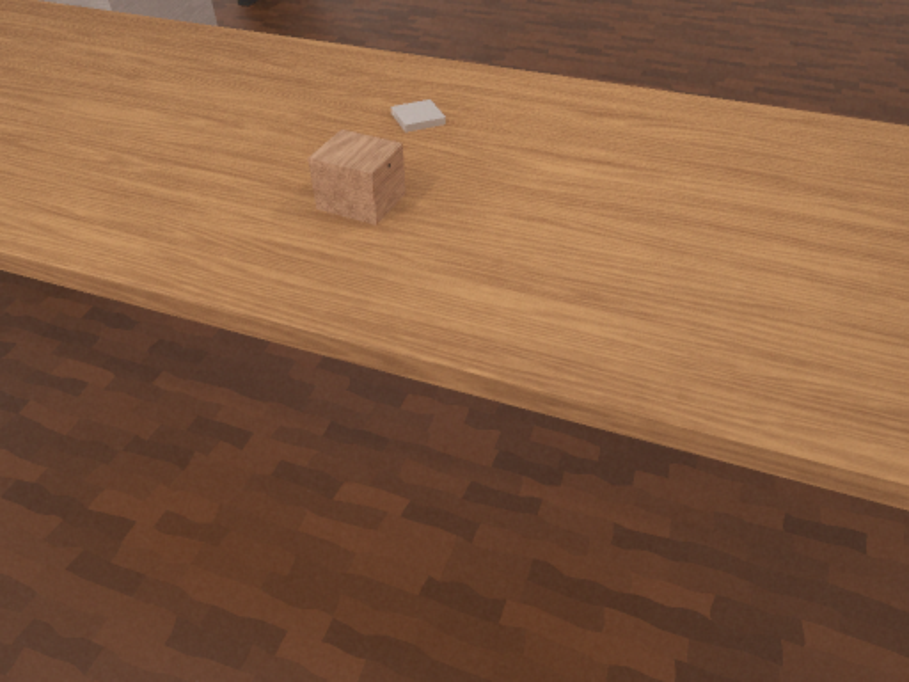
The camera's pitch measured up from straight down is 45°.
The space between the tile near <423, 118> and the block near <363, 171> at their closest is 118 millimeters.
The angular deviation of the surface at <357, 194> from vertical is 0°.
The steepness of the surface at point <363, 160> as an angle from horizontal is 1°.
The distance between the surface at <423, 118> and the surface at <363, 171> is 215 millimeters.
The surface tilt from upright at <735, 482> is 90°.
